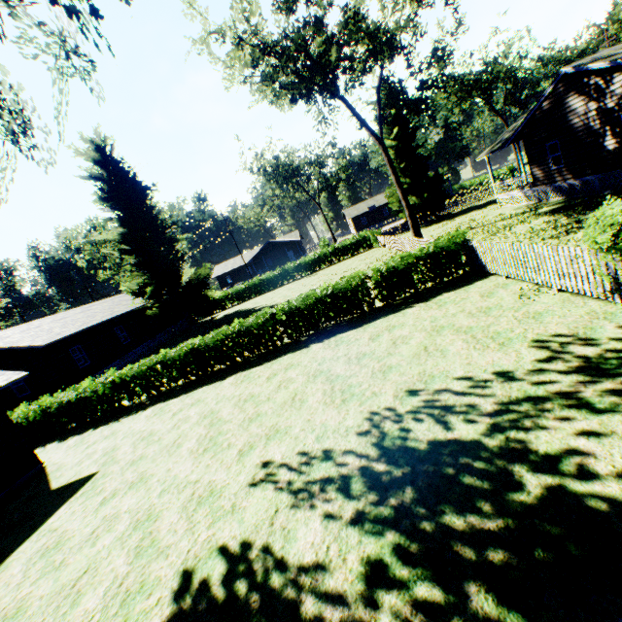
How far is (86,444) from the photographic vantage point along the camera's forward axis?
500 inches

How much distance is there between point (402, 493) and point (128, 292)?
100ft

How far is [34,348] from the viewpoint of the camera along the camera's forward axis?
65.6 feet

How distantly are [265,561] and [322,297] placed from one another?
9.91 meters

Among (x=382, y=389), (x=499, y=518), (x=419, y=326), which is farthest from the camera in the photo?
(x=419, y=326)

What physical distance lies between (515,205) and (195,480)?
28.4 meters

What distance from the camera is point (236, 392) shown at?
37.5 ft

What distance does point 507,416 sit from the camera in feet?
17.4

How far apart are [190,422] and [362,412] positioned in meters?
6.49

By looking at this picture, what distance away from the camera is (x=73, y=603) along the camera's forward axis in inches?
210

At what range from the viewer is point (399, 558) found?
3.89 metres

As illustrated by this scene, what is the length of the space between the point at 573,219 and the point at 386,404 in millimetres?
14606

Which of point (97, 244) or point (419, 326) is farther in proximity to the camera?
point (97, 244)

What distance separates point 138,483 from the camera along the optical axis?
8172 millimetres

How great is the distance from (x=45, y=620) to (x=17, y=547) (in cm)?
370

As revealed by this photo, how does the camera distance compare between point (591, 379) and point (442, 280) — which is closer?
point (591, 379)

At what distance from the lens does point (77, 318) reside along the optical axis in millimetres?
25922

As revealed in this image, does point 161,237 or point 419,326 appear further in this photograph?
point 161,237

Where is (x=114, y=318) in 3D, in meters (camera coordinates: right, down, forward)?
(-17.43, 0.65, 27.55)

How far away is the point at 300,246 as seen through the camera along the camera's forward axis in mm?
68062

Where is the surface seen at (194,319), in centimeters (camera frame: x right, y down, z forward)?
(-1524, 108, 4081)

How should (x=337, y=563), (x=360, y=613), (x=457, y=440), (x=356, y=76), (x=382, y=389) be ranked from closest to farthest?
(x=360, y=613) → (x=337, y=563) → (x=457, y=440) → (x=382, y=389) → (x=356, y=76)

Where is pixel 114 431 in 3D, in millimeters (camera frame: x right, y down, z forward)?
(-8182, 4990, 12930)
